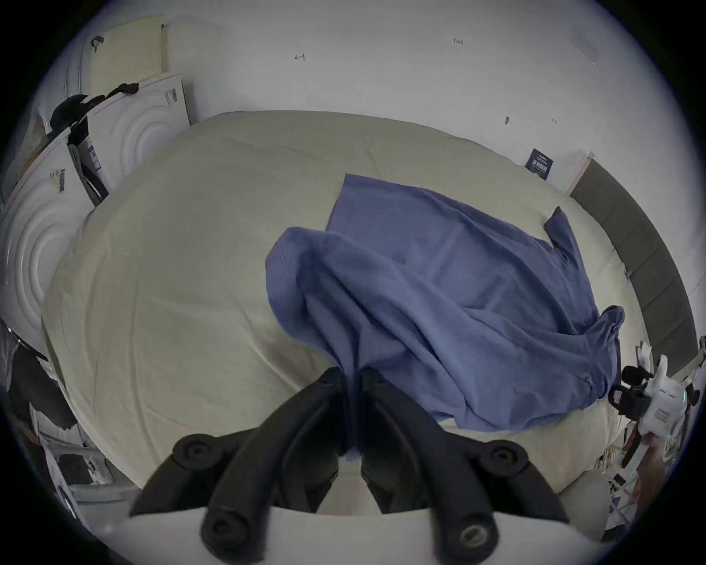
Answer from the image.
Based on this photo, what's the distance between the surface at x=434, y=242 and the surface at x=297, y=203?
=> Roughly 19.1 cm.
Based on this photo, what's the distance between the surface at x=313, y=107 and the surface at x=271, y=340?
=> Roughly 103.4 cm.
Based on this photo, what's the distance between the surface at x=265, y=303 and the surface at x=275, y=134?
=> Roughly 50.5 cm.
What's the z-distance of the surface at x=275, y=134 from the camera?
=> Roughly 44.1 cm.
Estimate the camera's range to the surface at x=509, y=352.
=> Roughly 17.4 cm.
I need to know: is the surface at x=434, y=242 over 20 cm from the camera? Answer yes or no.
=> Yes.
